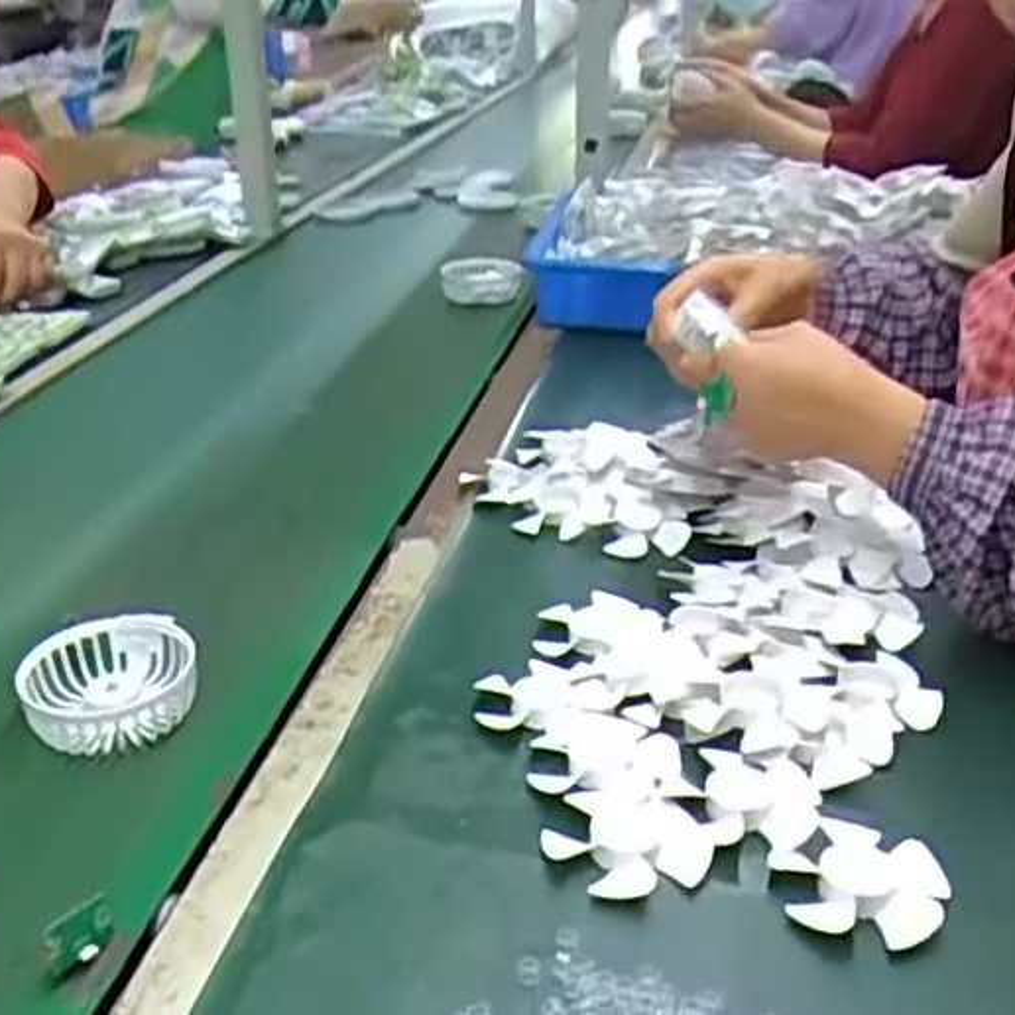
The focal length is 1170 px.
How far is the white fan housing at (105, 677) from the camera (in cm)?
62.4
